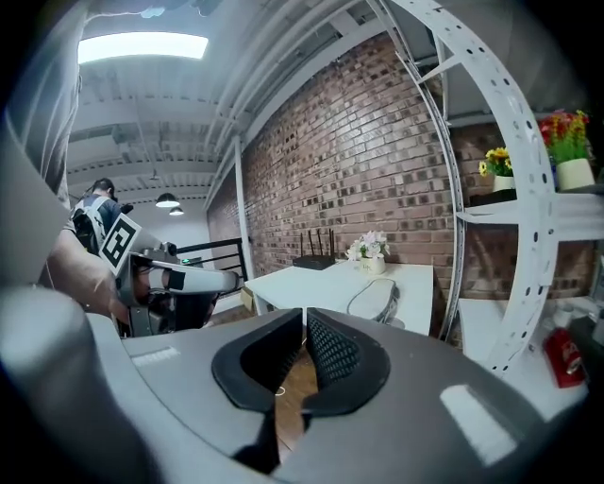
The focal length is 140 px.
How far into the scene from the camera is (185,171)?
2.554m

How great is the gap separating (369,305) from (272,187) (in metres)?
1.469

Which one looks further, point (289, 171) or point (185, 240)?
point (185, 240)

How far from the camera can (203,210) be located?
423.9 centimetres

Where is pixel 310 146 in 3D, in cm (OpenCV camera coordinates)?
(4.4, -73.9, 103.2)

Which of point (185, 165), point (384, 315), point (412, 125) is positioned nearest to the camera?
point (384, 315)

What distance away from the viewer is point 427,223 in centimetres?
56.8

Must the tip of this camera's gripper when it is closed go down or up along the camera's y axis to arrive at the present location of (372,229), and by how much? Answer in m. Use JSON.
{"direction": "up", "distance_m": 0.107}

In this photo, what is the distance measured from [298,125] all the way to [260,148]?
2.334 ft

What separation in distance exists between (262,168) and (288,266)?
120.3 centimetres

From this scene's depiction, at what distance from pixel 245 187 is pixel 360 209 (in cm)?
183.7

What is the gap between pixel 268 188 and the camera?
155.4 centimetres

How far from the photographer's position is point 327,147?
0.924m

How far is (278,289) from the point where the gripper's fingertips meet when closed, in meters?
0.549

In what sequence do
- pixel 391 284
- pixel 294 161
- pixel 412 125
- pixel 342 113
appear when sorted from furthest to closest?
pixel 294 161 > pixel 342 113 > pixel 412 125 > pixel 391 284

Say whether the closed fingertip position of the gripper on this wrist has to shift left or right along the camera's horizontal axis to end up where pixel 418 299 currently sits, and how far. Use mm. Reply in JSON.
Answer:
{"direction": "right", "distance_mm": 366}

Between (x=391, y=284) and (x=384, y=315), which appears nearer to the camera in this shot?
(x=384, y=315)

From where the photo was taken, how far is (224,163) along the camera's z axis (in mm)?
2371

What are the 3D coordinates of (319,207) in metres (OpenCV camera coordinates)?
(0.114, -0.236, 1.062)

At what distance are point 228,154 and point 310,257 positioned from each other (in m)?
2.407

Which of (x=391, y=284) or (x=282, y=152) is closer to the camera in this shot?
(x=391, y=284)

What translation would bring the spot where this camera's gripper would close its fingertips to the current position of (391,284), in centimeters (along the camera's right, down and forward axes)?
(30.0, 10.2, 31.9)

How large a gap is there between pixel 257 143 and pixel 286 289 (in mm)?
1897

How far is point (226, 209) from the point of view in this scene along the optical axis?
9.433 ft

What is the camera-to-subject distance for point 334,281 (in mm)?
631

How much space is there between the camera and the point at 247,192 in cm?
200.0

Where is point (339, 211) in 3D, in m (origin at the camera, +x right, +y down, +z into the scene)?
(0.236, -0.185, 0.940)
